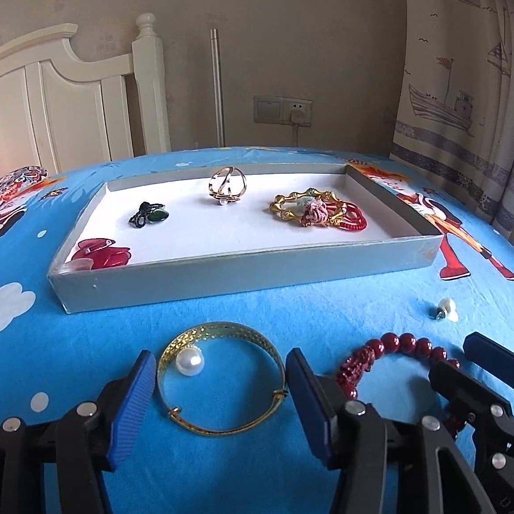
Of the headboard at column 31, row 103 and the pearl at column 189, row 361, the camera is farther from the headboard.
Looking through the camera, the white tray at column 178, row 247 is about 21 centimetres away.
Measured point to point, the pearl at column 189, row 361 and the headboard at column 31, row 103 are 110 centimetres apart.
